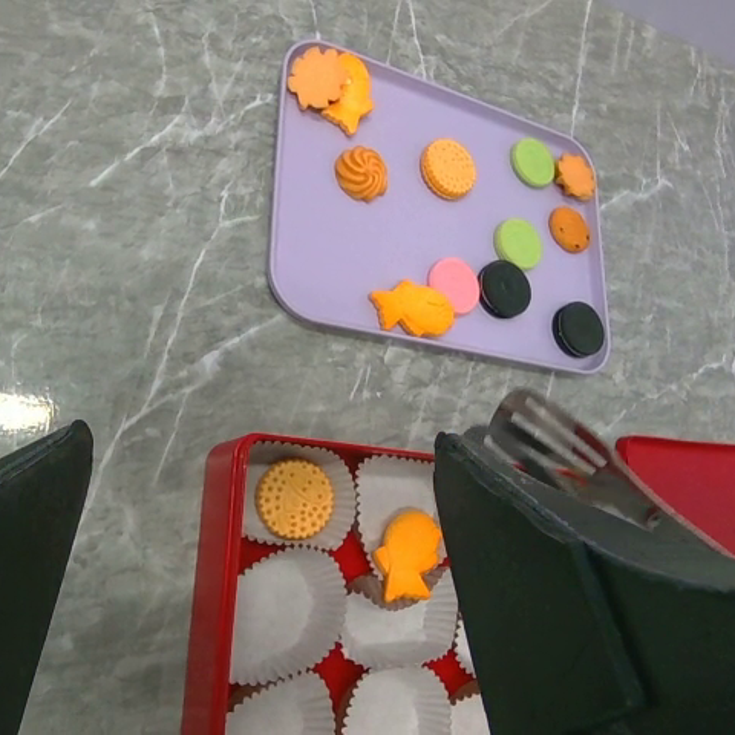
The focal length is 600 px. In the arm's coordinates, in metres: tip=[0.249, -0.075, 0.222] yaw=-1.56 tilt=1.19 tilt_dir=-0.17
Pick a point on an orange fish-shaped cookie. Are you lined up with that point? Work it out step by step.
Orange fish-shaped cookie: at (406, 555)
Spot straight below the gripper: (121, 492)
Offset right in the picture ≈ 0.173 m
Offset up in the picture ≈ -0.034 m
Picture right, in the arm's axes = (cos(yaw), sin(yaw)) = (cos(-1.56), sin(-1.56)) = (0.011, -1.000)
Picture up, in the arm's axes = (-sin(yaw), cos(yaw)) = (1.000, 0.011)
Move = offset right · picture right + offset up · picture up = 0.173 · (0.011, -1.000) + (-0.034) · (1.000, 0.011) = (-0.032, -0.173) m
New position = tip + move = (0.249, -0.075) + (-0.032, -0.173) = (0.217, -0.248) m
Distance to move = √((-0.032)² + (-0.173)²) = 0.176 m
Lined up (within 0.02 m)? 0.176 ≥ 0.02, so no
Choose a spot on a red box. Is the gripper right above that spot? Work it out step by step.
Red box: at (227, 555)
Spot straight below the gripper: (121, 492)
Offset right in the picture ≈ 0.046 m
Offset up in the picture ≈ -0.032 m
Picture right, in the arm's axes = (cos(yaw), sin(yaw)) = (cos(-1.56), sin(-1.56)) = (0.011, -1.000)
Picture up, in the arm's axes = (-sin(yaw), cos(yaw)) = (1.000, 0.011)
Move = offset right · picture right + offset up · picture up = 0.046 · (0.011, -1.000) + (-0.032) · (1.000, 0.011) = (-0.031, -0.046) m
New position = tip + move = (0.249, -0.075) + (-0.031, -0.046) = (0.218, -0.121) m
Distance to move = √((-0.031)² + (-0.046)²) = 0.055 m
Lined up (within 0.02 m)? 0.055 ≥ 0.02, so no
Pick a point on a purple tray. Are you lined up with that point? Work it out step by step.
Purple tray: at (339, 248)
Spot straight below the gripper: (121, 492)
Offset right in the picture ≈ 0.136 m
Offset up in the picture ≈ 0.174 m
Picture right, in the arm's axes = (cos(yaw), sin(yaw)) = (cos(-1.56), sin(-1.56)) = (0.011, -1.000)
Picture up, in the arm's axes = (-sin(yaw), cos(yaw)) = (1.000, 0.011)
Move = offset right · picture right + offset up · picture up = 0.136 · (0.011, -1.000) + 0.174 · (1.000, 0.011) = (0.175, -0.134) m
New position = tip + move = (0.249, -0.075) + (0.175, -0.134) = (0.424, -0.209) m
Distance to move = √(0.175² + (-0.134)²) = 0.220 m
Lined up (within 0.02 m)? 0.220 ≥ 0.02, so no
